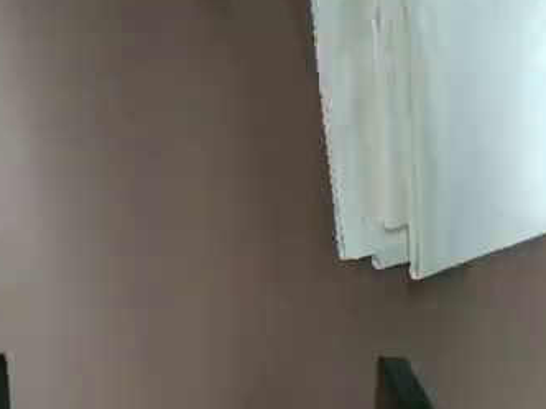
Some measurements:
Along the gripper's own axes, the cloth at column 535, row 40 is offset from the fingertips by 8.1 inches right, 3.8 inches up and 11.0 inches forward.
